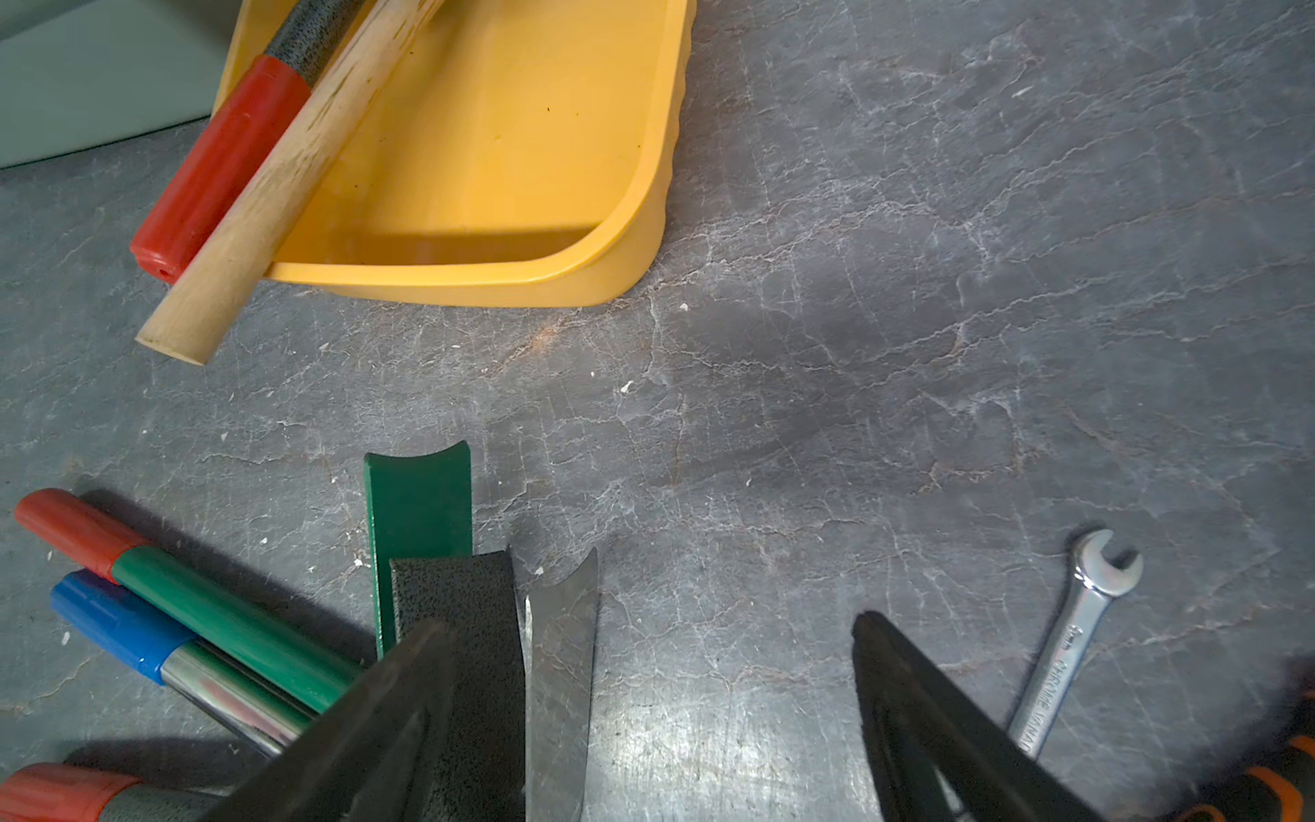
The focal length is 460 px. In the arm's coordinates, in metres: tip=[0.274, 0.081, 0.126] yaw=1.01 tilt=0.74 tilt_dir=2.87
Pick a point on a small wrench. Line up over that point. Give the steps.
Small wrench: at (1068, 641)
Spot straight below the gripper: (716, 585)
Offset right in the picture ~ 0.128 m
Offset up in the picture ~ -0.013 m
Picture right, in the arm's axes = (cos(yaw), sin(yaw)) = (cos(1.01), sin(1.01)) = (0.532, 0.847)
Picture up, in the arm's axes = (-sin(yaw), cos(yaw)) = (-0.847, 0.532)
Move = offset right * picture right + offset up * picture up = 0.128 * (0.532, 0.847) + (-0.013) * (-0.847, 0.532) = (0.079, 0.101) m
Goal = tip + move = (0.274, 0.081) + (0.079, 0.101) = (0.353, 0.182) m
Distance to move = sqrt(0.079**2 + 0.101**2) = 0.128 m
Lined up to begin with (within 0.02 m)? 0.128 >= 0.02, so no
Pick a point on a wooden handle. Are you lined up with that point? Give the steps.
Wooden handle: at (285, 171)
Spot straight below the gripper: (716, 585)
Offset right in the picture ~ -0.179 m
Offset up in the picture ~ 0.168 m
Picture right, in the arm's axes = (cos(yaw), sin(yaw)) = (cos(1.01), sin(1.01)) = (0.532, 0.847)
Picture up, in the arm's axes = (-sin(yaw), cos(yaw)) = (-0.847, 0.532)
Move = offset right * picture right + offset up * picture up = -0.179 * (0.532, 0.847) + 0.168 * (-0.847, 0.532) = (-0.238, -0.062) m
Goal = tip + move = (0.274, 0.081) + (-0.238, -0.062) = (0.036, 0.019) m
Distance to move = sqrt((-0.238)**2 + (-0.062)**2) = 0.246 m
Lined up (within 0.02 m)? 0.246 >= 0.02, so no
